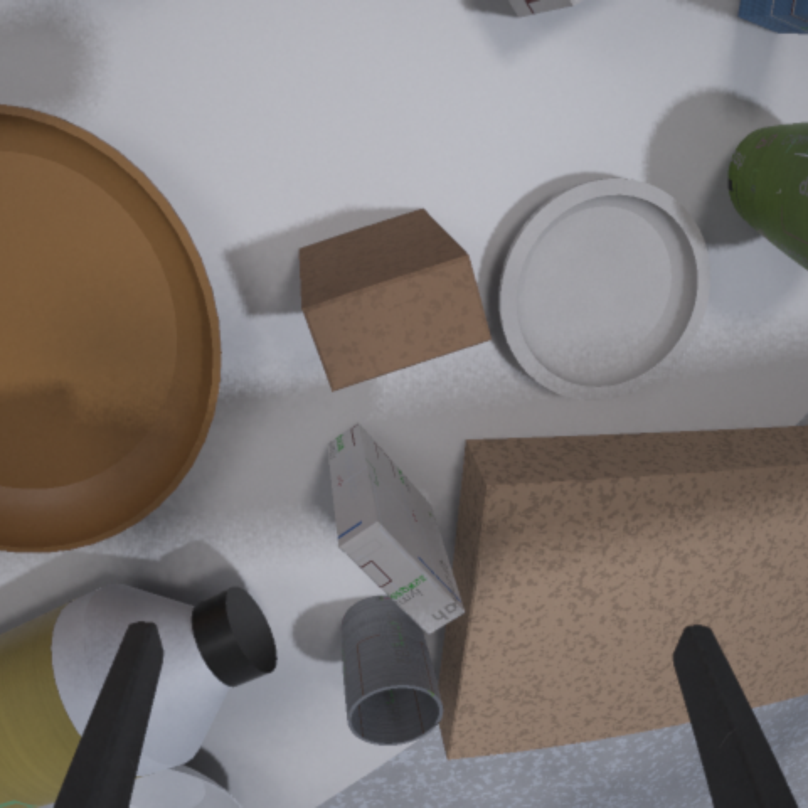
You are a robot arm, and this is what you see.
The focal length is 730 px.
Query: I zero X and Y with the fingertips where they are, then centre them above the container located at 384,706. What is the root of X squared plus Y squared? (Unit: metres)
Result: 0.10 metres
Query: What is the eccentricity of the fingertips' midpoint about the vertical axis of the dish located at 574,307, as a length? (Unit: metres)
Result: 0.08 metres
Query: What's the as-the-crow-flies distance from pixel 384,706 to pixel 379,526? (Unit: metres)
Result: 0.10 metres
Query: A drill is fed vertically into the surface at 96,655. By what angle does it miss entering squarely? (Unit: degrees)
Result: 64°
